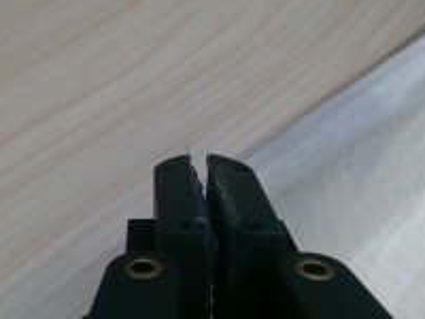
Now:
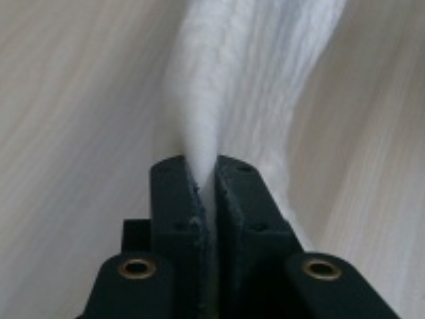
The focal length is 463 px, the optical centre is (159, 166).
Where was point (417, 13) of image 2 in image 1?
out of view
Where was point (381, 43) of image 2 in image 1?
out of view
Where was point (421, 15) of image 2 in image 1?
out of view
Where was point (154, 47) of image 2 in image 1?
out of view
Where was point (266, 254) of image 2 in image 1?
on the gripper
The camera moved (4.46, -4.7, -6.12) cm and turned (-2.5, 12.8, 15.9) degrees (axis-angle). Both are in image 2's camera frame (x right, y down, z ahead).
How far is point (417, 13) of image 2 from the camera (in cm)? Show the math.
Match in image 1: out of view, so can't triangulate
Depth by eye ≈ 36.2 cm
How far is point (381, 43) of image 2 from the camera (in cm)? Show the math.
Match in image 1: out of view, so can't triangulate
Depth by eye ≈ 34.5 cm
